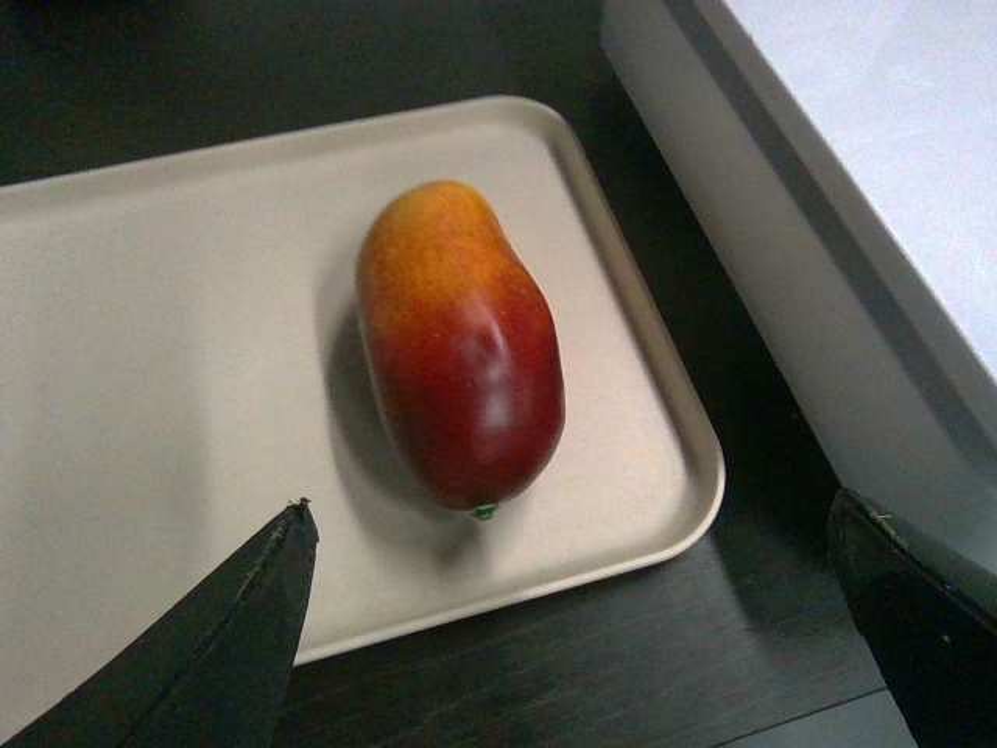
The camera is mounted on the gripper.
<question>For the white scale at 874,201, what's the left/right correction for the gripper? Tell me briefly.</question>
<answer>Roughly 8 centimetres right for the white scale at 874,201.</answer>
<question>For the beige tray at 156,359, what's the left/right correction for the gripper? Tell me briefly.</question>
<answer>Roughly 14 centimetres left for the beige tray at 156,359.</answer>
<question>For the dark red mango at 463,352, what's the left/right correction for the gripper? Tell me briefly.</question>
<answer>Roughly 2 centimetres left for the dark red mango at 463,352.</answer>
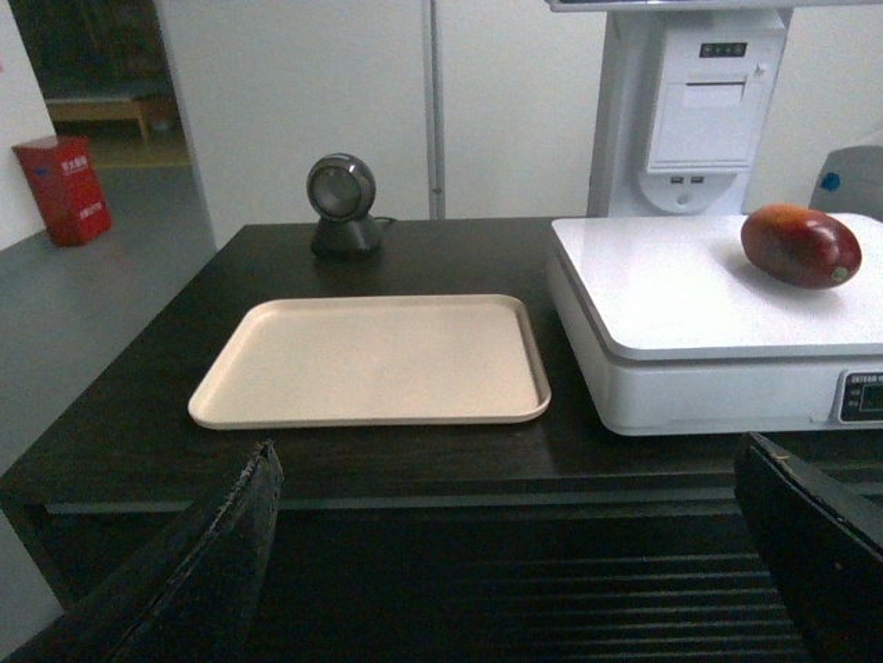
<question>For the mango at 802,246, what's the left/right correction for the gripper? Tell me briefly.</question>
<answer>Roughly 26 centimetres right for the mango at 802,246.</answer>
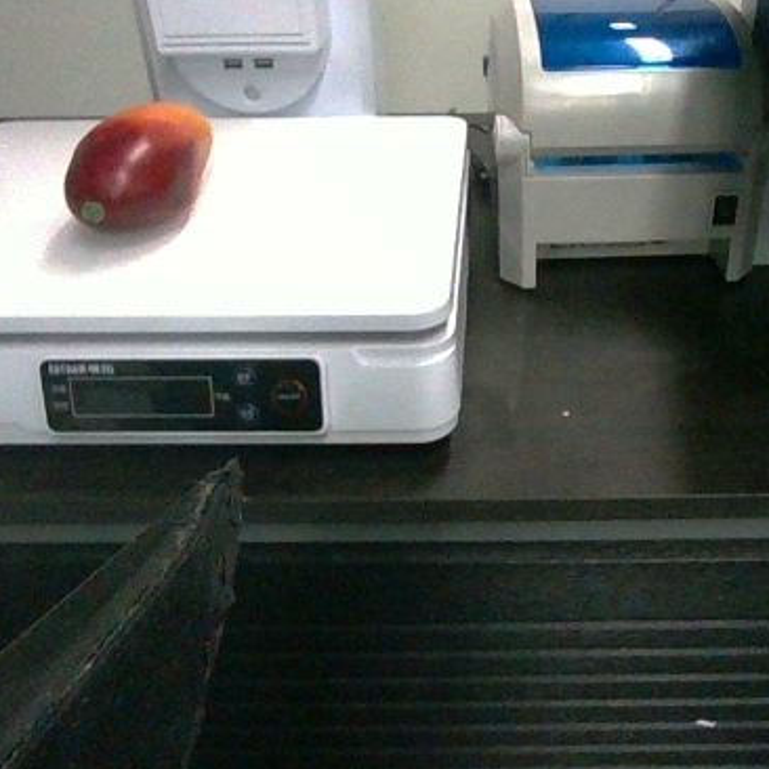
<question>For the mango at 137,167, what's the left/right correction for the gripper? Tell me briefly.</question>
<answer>Roughly 19 centimetres left for the mango at 137,167.</answer>
